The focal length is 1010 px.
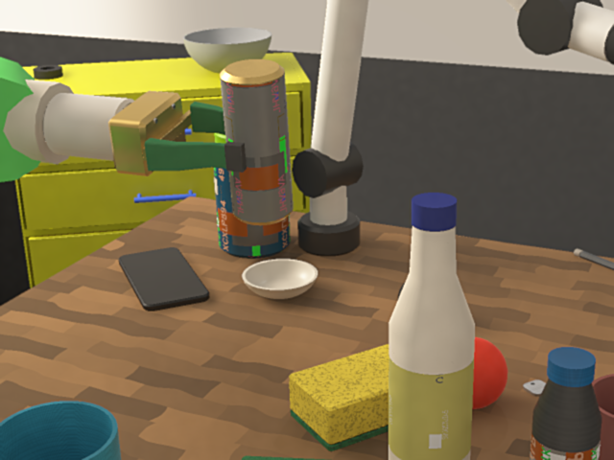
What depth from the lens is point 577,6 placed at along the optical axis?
92.5 cm

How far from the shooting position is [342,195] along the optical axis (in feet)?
3.847

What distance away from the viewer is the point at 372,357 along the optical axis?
34.19 inches

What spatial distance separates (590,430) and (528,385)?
0.241 meters

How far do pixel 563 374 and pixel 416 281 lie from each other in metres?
0.114

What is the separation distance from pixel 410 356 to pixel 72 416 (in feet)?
0.779

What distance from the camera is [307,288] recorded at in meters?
1.069

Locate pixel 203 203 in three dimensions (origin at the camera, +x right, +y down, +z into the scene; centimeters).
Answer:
(-13.9, -3.6, 136.3)

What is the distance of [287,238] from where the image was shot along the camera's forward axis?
47.04 inches

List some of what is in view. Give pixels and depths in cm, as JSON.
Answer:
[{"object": "sponge", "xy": [343, 399], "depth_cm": 80.7}, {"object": "bowl", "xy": [280, 278], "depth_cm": 111.5}, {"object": "phone", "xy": [163, 279], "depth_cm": 111.3}, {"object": "bottle", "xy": [567, 409], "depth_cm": 64.7}]

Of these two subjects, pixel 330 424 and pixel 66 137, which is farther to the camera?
pixel 66 137

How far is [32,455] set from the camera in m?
0.702

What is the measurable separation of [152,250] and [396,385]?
54.7 cm

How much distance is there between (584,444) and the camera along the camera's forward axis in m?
0.652

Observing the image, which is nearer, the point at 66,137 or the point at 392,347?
the point at 392,347

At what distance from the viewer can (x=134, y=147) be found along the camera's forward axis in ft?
2.812

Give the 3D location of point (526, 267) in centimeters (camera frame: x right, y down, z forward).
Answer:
(24.6, 4.3, 113.5)

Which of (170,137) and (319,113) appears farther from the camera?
(319,113)
